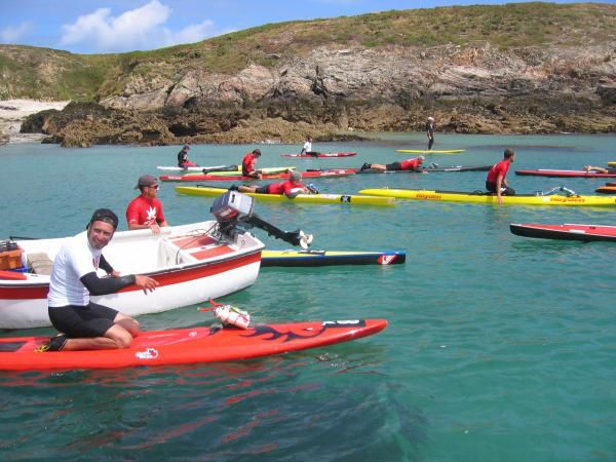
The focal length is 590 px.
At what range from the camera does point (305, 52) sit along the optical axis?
70.5 m

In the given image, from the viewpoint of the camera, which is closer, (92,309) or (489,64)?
(92,309)

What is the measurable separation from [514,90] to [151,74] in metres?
41.8

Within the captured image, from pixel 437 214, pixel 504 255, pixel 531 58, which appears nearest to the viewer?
pixel 504 255

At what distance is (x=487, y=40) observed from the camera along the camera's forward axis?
68.4 meters

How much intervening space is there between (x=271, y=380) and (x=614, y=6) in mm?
86902

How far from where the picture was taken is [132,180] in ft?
82.7

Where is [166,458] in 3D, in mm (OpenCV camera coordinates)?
(-1182, 1904, 4973)

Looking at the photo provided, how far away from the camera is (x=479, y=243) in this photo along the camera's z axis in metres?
12.6

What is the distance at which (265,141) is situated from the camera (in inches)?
1896

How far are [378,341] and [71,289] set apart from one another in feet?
11.9

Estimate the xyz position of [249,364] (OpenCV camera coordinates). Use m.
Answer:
(-0.66, 1.51, 6.71)

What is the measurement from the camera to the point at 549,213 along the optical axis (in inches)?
635

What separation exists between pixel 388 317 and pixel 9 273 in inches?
198

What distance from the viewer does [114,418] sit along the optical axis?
223 inches

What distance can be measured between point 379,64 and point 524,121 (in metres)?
18.9

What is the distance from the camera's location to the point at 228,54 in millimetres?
74312

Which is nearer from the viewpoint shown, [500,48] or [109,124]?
[109,124]

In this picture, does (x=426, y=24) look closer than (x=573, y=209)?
No

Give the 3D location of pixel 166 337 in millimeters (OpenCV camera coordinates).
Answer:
(-1669, 1257, 7023)

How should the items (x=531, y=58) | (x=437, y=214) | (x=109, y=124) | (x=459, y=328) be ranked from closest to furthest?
1. (x=459, y=328)
2. (x=437, y=214)
3. (x=109, y=124)
4. (x=531, y=58)

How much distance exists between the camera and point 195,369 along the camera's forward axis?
6613mm

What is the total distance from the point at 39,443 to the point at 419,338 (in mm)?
4422
